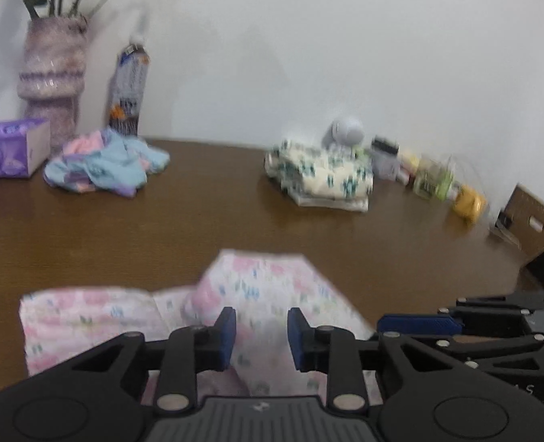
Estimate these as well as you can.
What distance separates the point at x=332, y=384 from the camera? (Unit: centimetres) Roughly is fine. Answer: 7
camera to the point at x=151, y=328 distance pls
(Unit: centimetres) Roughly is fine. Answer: 18
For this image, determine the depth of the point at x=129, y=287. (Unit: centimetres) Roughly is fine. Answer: 22
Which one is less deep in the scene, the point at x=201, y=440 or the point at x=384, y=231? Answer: point at x=201, y=440
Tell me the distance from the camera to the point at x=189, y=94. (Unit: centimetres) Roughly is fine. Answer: 59
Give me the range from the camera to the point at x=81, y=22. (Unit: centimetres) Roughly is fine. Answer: 34
